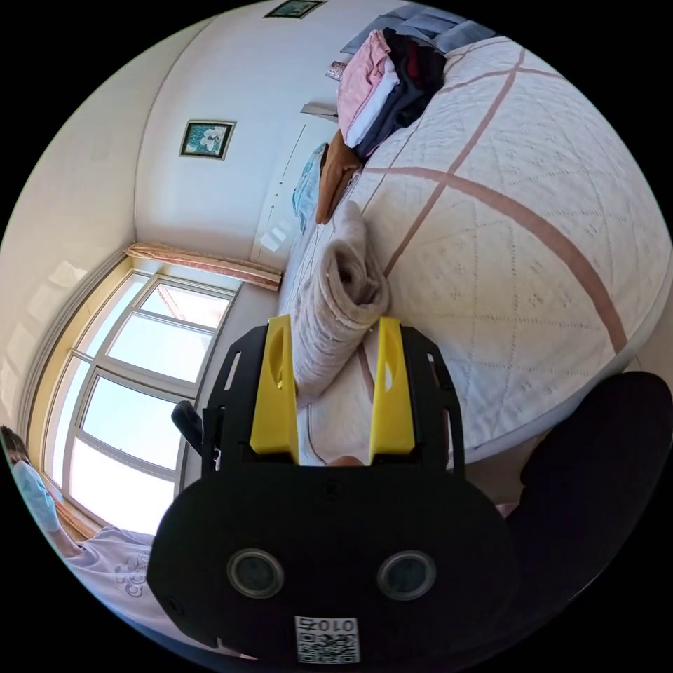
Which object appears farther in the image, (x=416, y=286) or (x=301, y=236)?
(x=301, y=236)

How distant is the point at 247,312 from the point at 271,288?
497mm

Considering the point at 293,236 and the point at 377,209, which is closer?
the point at 377,209

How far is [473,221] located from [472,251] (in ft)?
0.084

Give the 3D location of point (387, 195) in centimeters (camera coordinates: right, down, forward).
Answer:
(7.6, -22.1, 24.1)

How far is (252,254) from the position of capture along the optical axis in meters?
2.360

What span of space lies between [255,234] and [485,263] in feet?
8.850

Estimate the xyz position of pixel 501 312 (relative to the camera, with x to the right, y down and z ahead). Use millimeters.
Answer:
(92, -17, 86)

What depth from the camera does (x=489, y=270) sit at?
0.094 metres

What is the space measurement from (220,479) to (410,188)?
29.5 centimetres

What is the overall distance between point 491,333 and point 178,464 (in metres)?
1.988

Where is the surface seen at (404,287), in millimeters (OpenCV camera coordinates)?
(63, -51, 172)

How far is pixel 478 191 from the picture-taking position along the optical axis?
97 millimetres

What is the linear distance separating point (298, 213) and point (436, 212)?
6.390 ft

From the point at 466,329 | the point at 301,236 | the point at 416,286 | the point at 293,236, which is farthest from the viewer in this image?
the point at 293,236

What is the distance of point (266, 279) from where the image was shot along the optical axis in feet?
7.546

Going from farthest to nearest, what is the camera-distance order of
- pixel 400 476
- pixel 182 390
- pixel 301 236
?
pixel 301 236 > pixel 182 390 > pixel 400 476

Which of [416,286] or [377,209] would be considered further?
[377,209]

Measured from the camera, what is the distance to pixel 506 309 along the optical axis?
0.271ft

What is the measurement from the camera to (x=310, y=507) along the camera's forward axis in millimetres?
41

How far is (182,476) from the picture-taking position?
0.966 metres

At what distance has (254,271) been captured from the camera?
2250 mm

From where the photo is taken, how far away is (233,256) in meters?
2.305
